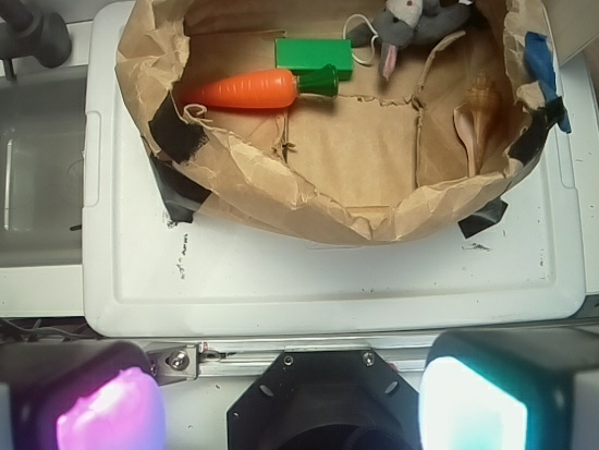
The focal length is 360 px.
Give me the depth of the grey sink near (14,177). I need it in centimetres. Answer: 33.3
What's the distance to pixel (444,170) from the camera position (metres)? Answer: 0.296
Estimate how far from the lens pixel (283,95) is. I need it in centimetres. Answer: 27.7
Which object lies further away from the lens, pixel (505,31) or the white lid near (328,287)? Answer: white lid near (328,287)
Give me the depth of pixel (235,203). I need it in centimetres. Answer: 18.6
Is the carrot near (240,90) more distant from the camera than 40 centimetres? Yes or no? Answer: No.
